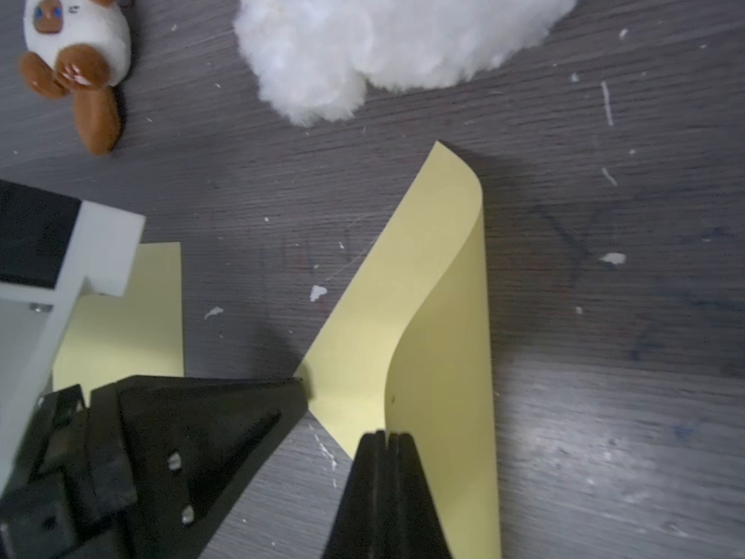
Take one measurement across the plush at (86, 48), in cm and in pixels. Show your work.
Real span ≈ 6.4 cm
Opposite edges: (25, 43), (130, 53)
Apparent span = √((130 − 25)² + (53 − 43)²) = 105 px
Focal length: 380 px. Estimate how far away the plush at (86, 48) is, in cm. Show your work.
Distance from the camera = focal length × real span ÷ apparent span = 380 × 6.4 ÷ 105 = 23.2 cm
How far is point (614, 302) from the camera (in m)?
0.146
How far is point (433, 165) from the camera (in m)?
0.173
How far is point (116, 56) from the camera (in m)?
0.235
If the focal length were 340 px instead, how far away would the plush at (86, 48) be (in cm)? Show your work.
Distance from the camera = focal length × real span ÷ apparent span = 340 × 6.4 ÷ 105 = 20.7 cm
